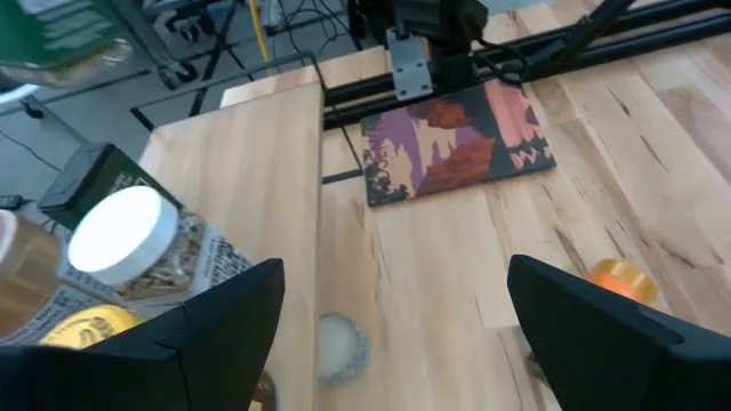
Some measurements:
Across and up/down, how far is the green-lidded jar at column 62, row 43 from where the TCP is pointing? 14.4 centimeters to the left and 6.9 centimeters up in the gripper's frame.
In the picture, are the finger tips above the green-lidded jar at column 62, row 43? No.
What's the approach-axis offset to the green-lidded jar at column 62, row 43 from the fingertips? 7.8 centimeters along the approach axis.
